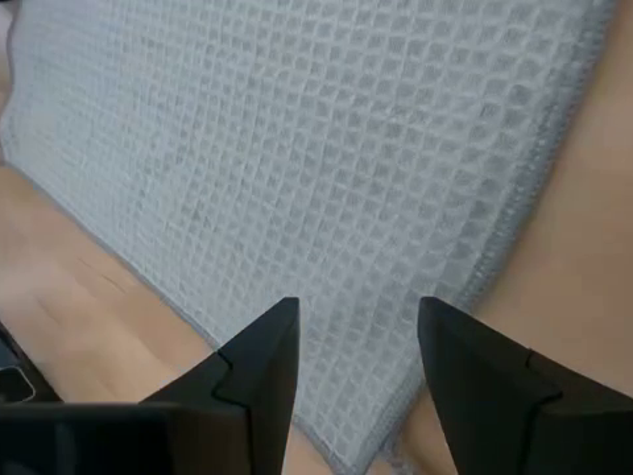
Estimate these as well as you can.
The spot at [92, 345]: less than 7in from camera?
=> no
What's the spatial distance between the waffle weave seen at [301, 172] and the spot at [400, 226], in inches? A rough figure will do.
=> Estimated: 2in.
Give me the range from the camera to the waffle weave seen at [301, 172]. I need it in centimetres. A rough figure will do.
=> 17cm.
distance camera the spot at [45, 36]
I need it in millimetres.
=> Somewhere near 290mm.
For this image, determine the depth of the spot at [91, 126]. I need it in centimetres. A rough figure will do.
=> 26cm.
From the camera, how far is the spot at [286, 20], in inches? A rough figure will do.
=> I'd estimate 7in.
